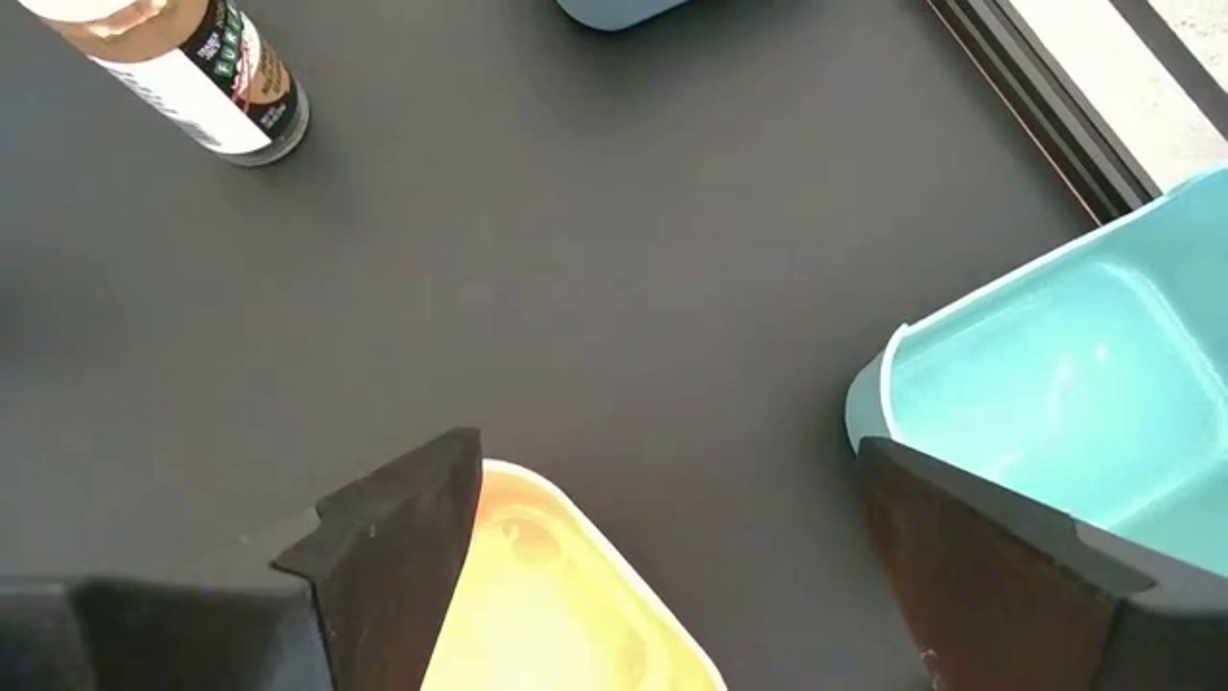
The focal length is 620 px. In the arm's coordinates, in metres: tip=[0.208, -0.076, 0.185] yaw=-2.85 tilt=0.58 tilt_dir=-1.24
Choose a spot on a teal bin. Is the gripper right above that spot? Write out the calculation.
Teal bin: pixel (1050, 384)
Where the gripper would land: (649, 474)
Error right in the image ≈ 0.200 m
Error up in the image ≈ 0.043 m
Image right, in the arm's axes = (cos(yaw), sin(yaw)) = (cos(-2.85), sin(-2.85)) = (-0.958, -0.287)
Image up, in the arm's axes = (-sin(yaw), cos(yaw)) = (0.287, -0.958)
Move = error right × image right + error up × image up = 0.200 × (-0.958, -0.287) + 0.043 × (0.287, -0.958) = (-0.179, -0.099) m
Target = tip + move = (0.208, -0.076) + (-0.179, -0.099) = (0.029, -0.175) m
Distance to move = √((-0.179)² + (-0.099)²) = 0.205 m
Lined up (within 0.02 m)? 0.205 ≥ 0.02, so no
